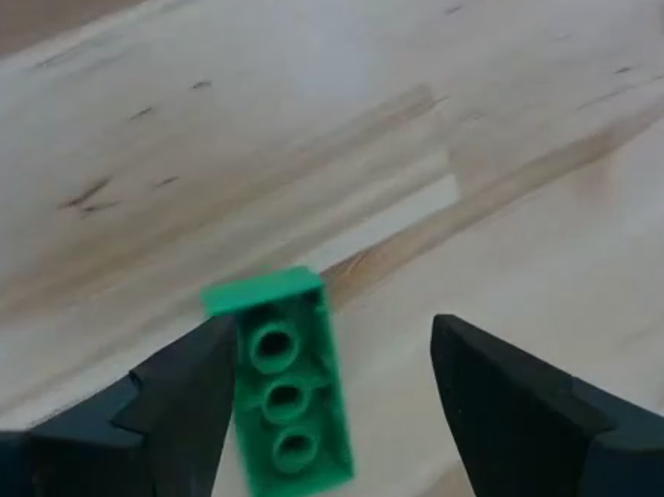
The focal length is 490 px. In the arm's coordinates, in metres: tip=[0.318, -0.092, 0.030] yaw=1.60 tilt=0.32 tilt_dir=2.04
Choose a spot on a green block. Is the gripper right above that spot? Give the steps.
Green block: pixel (290, 412)
Going straight down, the gripper lands at: (313, 308)
Offset right in the image ≈ -0.006 m
Offset up in the image ≈ -0.030 m
Image right, in the arm's axes = (cos(yaw), sin(yaw)) = (cos(1.60), sin(1.60)) = (-0.029, 1.000)
Image up, in the arm's axes = (-sin(yaw), cos(yaw)) = (-1.000, -0.029)
Move = offset right · image right + offset up · image up = -0.006 · (-0.029, 1.000) + (-0.030) · (-1.000, -0.029) = (0.030, -0.005) m
Goal = tip + move = (0.318, -0.092) + (0.030, -0.005) = (0.348, -0.097) m
Distance to move = √(0.030² + (-0.005)²) = 0.030 m
Lined up (within 0.02 m)? 0.030 ≥ 0.02, so no
